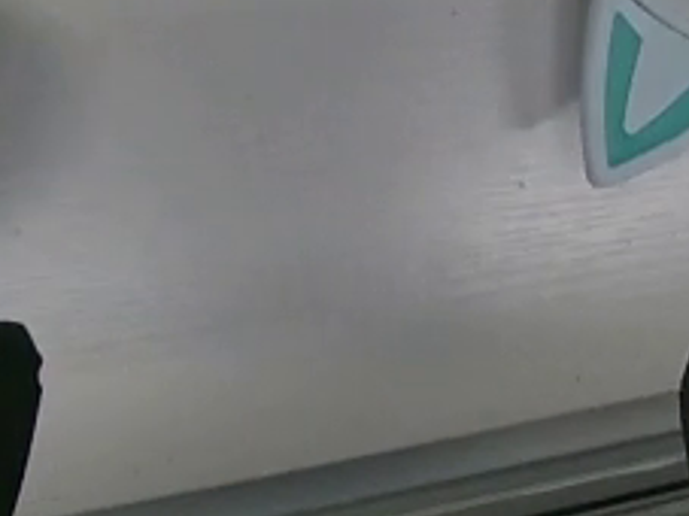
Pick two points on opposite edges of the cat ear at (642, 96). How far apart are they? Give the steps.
True size ≈ 3.9 cm
Opposite edges: (592, 177), (680, 35)
Apparent size = √((680 - 592)² + (177 - 35)²) = 167 px
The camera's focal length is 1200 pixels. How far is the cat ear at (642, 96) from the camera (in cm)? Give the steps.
Distance = focal length · true size / apparent size = 1200 · 3.9 / 167 = 28.0 cm
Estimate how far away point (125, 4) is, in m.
0.264
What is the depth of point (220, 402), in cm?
30.1
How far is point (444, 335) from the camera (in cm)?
31.3
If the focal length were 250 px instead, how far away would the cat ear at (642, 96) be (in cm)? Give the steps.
Distance = focal length · true size / apparent size = 250 · 3.9 / 167 = 5.8 cm
